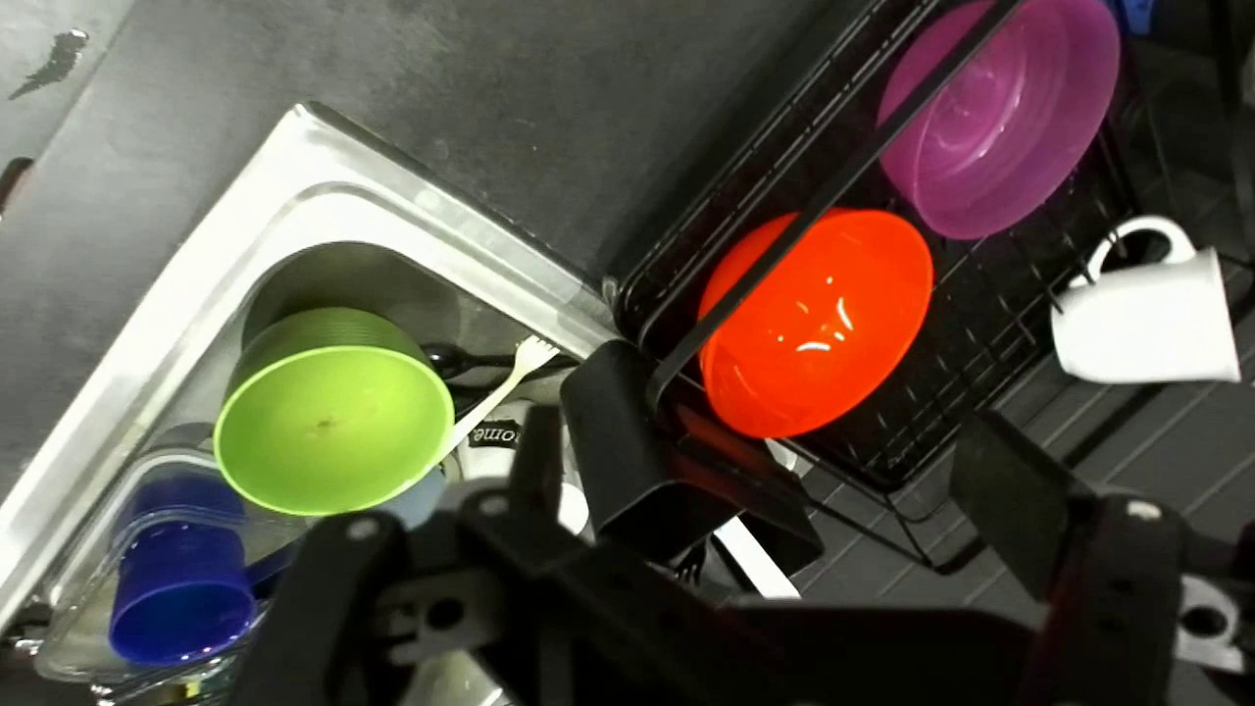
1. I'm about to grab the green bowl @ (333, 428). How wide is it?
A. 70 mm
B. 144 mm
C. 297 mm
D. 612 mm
B
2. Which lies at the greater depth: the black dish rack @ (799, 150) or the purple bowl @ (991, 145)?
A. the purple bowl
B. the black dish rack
A
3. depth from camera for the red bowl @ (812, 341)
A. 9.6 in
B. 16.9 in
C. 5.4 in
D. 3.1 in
B
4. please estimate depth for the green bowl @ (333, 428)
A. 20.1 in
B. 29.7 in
A
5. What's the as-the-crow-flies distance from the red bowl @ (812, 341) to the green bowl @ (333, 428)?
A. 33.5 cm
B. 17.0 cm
A
